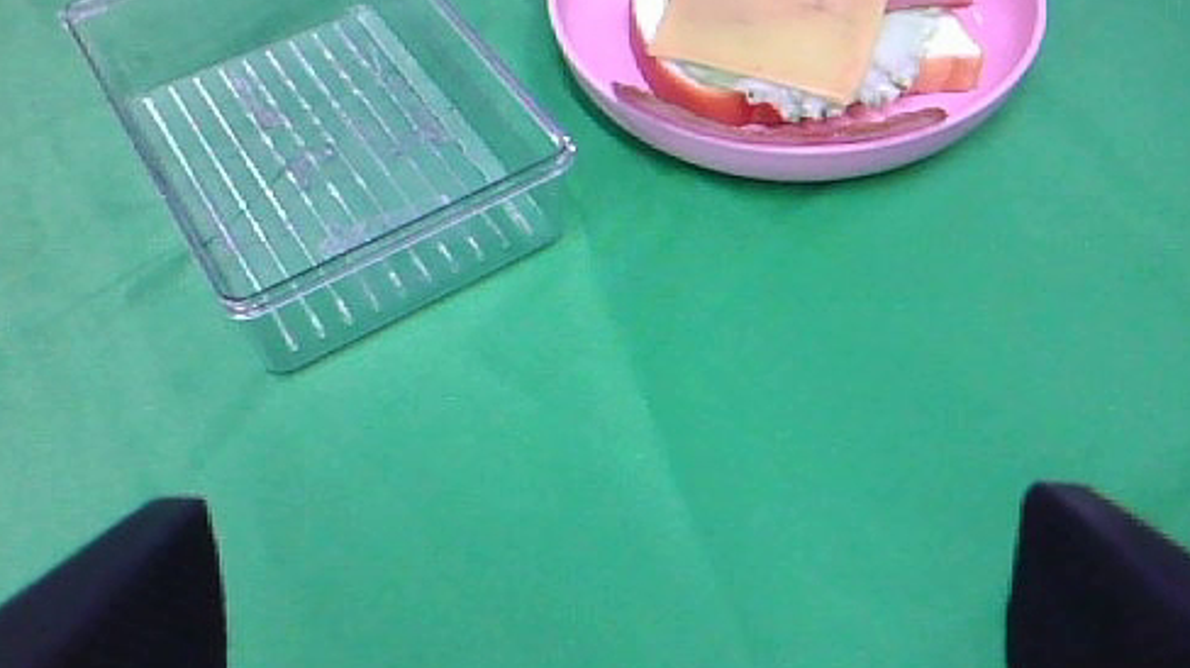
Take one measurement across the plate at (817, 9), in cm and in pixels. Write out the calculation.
Real size ≈ 20.7 cm
Endpoints: (549, 9), (1044, 9)
Size in the image = 1044 - 549 = 495 px
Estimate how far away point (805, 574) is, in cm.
37.7
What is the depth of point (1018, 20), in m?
0.508
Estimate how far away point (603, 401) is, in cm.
41.9
